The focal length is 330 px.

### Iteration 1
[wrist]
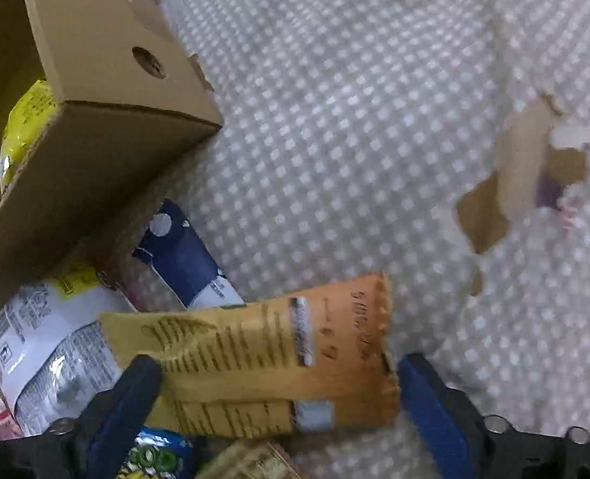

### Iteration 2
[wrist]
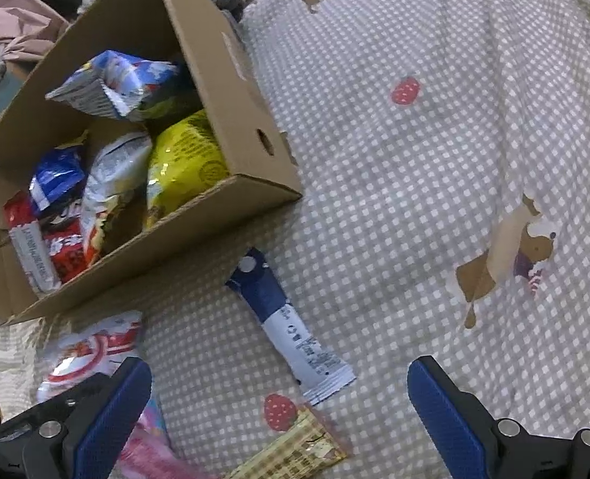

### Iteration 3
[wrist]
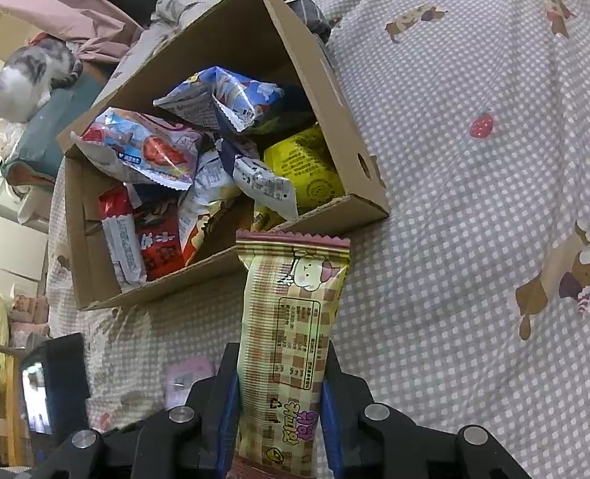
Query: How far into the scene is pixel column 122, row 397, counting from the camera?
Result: 283 millimeters
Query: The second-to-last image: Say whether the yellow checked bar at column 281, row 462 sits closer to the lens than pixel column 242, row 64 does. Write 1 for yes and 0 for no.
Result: 1
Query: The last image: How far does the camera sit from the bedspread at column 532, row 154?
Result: 171 millimeters
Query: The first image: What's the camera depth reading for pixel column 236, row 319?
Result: 97 millimeters
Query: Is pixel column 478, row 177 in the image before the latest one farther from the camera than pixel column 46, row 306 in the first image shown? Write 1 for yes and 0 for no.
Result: 1
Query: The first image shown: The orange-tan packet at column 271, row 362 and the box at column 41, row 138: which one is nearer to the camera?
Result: The box
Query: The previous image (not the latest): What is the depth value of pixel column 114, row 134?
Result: 269 millimeters
